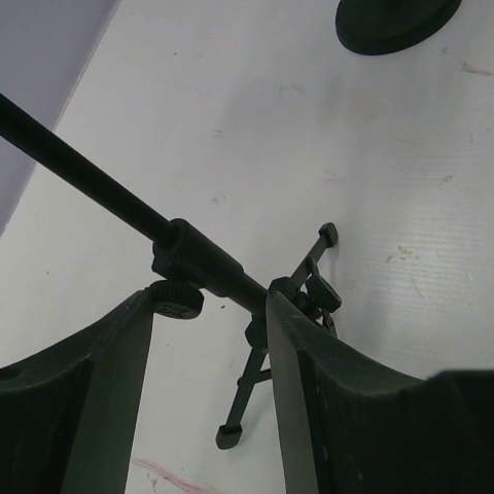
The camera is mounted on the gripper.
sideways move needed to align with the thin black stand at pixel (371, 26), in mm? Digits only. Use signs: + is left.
-140
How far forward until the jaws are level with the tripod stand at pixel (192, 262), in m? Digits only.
0.017
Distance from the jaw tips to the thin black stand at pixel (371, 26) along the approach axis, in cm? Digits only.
31.3
